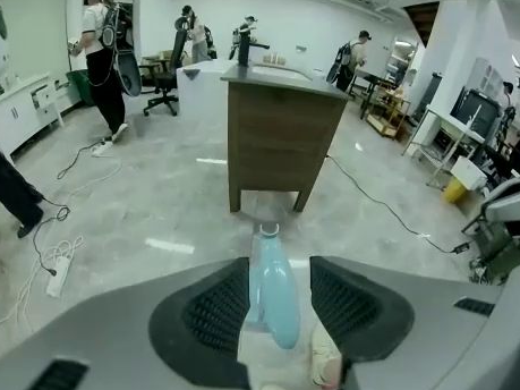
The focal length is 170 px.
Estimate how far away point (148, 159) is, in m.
1.20
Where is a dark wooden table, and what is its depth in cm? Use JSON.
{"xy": [280, 130], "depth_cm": 69.6}
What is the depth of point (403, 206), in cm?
130.9
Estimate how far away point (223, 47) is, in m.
3.85
